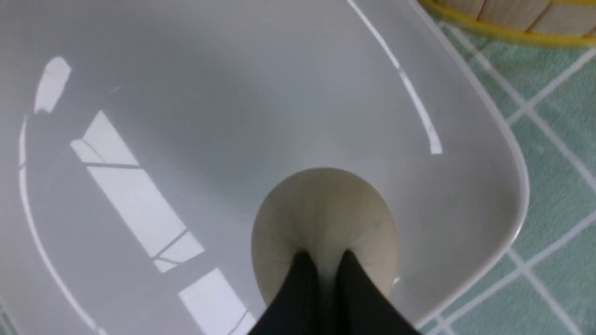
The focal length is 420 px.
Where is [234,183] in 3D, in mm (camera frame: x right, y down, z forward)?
(-35, 4, 205)

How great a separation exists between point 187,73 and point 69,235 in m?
0.110

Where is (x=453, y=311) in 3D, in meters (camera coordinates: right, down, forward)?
(0.064, 0.059, 0.185)

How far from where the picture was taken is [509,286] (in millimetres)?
180

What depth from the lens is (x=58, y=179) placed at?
0.230 metres

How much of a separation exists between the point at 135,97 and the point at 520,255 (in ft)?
0.643

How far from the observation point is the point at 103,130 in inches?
8.76

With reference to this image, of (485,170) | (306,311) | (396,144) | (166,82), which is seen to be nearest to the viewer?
(306,311)

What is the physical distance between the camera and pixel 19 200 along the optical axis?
236 mm

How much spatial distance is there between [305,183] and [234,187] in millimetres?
80

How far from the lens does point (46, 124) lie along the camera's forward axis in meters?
0.231

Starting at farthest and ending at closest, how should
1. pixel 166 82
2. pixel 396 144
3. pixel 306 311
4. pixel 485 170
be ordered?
pixel 166 82 > pixel 396 144 > pixel 485 170 > pixel 306 311

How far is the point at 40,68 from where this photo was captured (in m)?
0.231

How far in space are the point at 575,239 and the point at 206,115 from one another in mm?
172

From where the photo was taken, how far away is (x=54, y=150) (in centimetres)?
23.0

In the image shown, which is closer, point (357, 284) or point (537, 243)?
point (357, 284)

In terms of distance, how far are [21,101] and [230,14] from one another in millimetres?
131

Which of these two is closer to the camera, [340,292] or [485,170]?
[340,292]

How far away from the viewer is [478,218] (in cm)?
16.3

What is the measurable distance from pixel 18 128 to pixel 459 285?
0.789 ft

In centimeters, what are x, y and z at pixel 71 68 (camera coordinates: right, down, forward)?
(-12.5, -5.7, 22.6)

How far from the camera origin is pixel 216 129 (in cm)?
20.7
